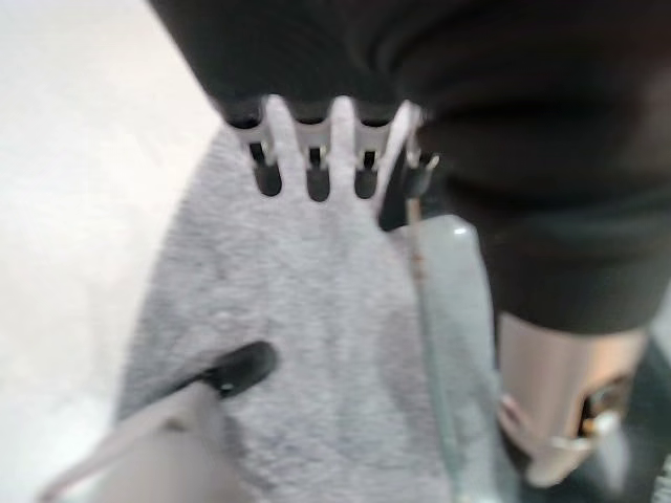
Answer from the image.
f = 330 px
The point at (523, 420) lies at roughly 0.072 meters from the camera.
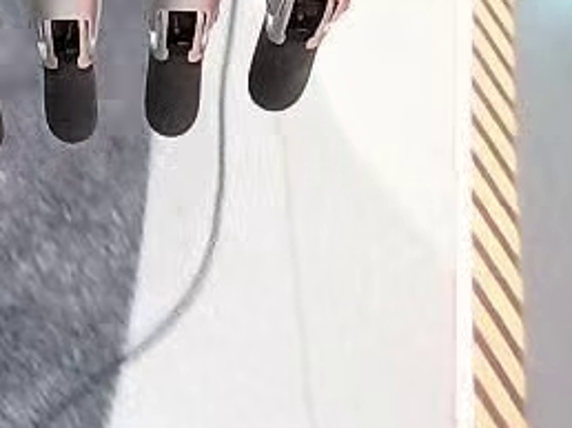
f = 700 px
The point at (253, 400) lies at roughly 0.703 meters from the camera.
